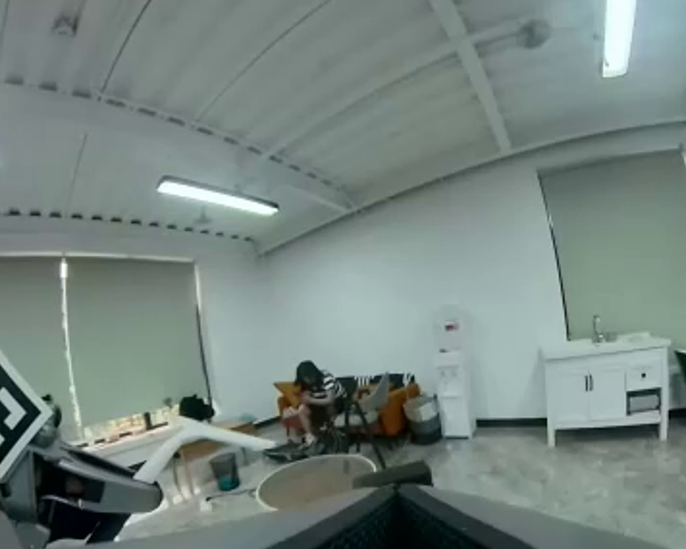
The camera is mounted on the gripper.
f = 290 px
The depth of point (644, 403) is 1.26m.
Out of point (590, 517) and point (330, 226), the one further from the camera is point (330, 226).
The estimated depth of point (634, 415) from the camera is 1.29m.
